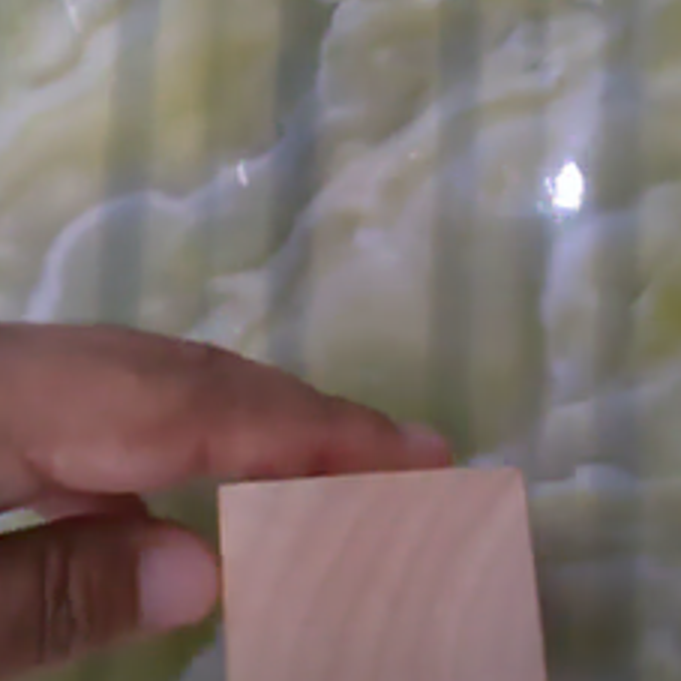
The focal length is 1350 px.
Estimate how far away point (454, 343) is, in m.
0.323
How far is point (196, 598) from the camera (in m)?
0.223
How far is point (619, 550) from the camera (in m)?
0.315
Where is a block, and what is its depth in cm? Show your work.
Location: (382, 577)
Opposite edges: (226, 640), (538, 617)
Size in the image = √((538 − 226)² + (640 − 617)²) = 313 px
True size ≈ 4.3 cm
Depth = focal length × true size / size in the image = 1350 × 4.3 / 313 = 18.5 cm
